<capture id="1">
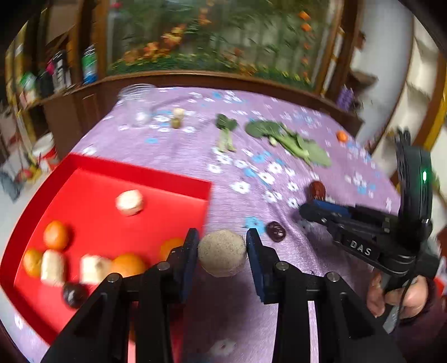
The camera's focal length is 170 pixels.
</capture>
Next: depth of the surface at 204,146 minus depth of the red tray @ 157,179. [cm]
10.2 centimeters

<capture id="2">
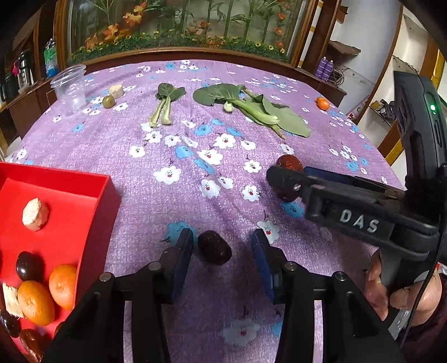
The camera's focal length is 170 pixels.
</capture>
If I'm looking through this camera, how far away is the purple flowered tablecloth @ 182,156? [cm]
16.8 centimeters

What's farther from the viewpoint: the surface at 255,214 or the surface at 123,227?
the surface at 255,214

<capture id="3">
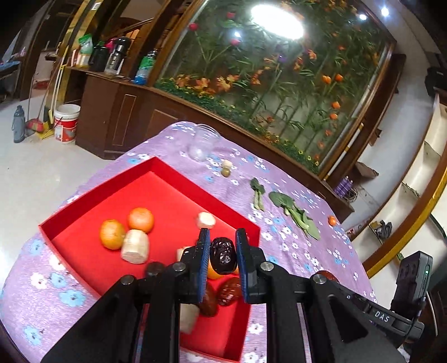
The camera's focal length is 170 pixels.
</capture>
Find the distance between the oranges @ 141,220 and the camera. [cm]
18.5 centimeters

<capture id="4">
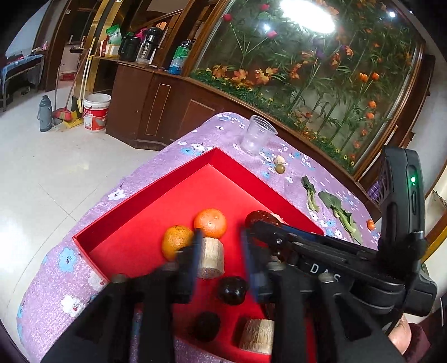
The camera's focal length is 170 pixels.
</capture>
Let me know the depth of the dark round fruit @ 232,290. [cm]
12.6 centimeters

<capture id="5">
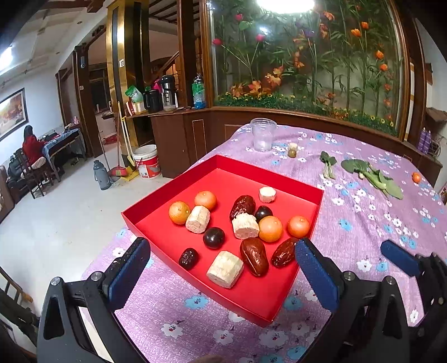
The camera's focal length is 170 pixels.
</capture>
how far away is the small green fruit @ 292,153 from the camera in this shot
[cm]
43.6 centimeters

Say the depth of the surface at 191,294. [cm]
16.3 centimeters

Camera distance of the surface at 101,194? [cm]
167.6 centimeters

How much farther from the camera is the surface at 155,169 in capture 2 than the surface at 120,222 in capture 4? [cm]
3.1 centimeters

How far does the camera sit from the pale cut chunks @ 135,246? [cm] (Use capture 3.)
15.4 centimeters

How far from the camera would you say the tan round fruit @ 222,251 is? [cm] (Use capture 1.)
10.6 centimeters

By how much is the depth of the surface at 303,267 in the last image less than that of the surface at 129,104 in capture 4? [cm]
107.5 centimeters

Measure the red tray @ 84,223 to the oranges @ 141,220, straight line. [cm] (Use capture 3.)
7.6 centimeters

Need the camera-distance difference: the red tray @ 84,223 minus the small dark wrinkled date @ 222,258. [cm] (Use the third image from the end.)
5.1 centimeters

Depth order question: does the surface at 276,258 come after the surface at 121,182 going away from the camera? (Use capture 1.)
no

